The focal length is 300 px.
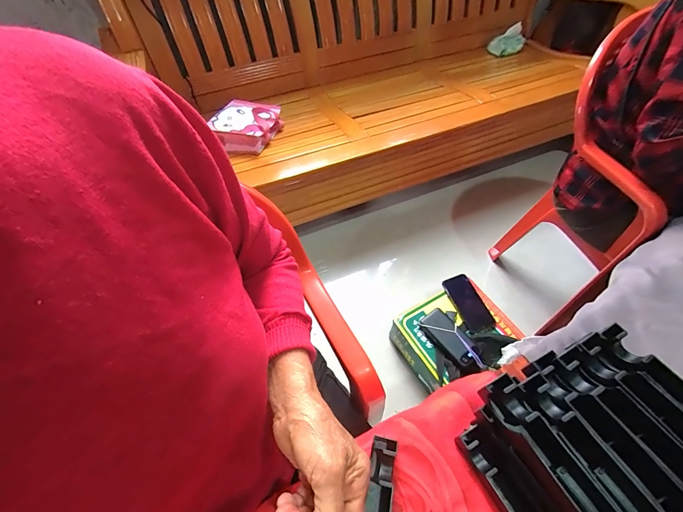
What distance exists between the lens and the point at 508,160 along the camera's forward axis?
1.353 metres

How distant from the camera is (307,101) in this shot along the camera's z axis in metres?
1.239

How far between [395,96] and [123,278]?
137.5 cm

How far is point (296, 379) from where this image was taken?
266 mm

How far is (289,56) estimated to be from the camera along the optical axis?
1.193 m

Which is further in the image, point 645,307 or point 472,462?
point 645,307

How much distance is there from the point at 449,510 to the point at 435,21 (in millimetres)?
1822

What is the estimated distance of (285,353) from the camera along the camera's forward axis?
0.285 metres

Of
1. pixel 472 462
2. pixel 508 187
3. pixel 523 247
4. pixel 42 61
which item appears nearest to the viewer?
pixel 42 61

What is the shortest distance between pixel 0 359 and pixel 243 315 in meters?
0.133

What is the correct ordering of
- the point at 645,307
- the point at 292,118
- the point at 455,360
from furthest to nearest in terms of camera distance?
the point at 292,118, the point at 455,360, the point at 645,307

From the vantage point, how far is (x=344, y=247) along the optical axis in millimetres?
1365

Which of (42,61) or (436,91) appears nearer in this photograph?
(42,61)

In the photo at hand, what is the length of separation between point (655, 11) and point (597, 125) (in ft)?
0.595

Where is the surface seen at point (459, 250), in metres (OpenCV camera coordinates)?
(0.464, -0.022, 1.195)

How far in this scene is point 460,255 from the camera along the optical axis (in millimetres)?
1181

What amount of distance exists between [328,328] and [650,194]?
62.2 centimetres

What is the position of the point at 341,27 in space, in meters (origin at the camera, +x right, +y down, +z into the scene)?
(-0.001, -0.920, 1.222)

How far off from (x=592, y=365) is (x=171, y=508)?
1.169 feet

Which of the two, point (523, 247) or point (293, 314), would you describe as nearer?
point (293, 314)

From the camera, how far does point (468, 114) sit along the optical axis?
3.450 feet

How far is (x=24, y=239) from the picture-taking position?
12.5 cm

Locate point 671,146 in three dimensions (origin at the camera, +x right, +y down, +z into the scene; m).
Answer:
(0.528, -0.176, 0.487)
